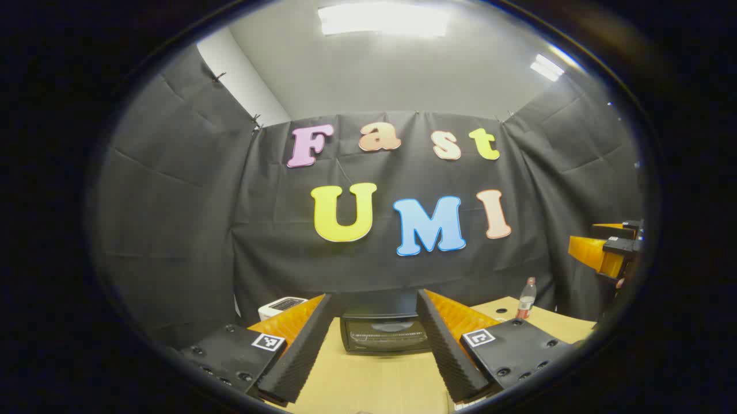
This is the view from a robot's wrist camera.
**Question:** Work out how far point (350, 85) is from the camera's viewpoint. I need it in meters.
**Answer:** 1.999 meters

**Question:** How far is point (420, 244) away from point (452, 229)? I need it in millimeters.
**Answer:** 204 millimeters

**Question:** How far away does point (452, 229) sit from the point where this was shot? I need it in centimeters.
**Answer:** 90.0 centimeters

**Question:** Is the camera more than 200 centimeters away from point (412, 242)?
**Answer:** no

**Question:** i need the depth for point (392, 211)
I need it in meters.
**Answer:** 0.958 meters

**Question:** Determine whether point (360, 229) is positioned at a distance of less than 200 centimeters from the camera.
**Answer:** yes

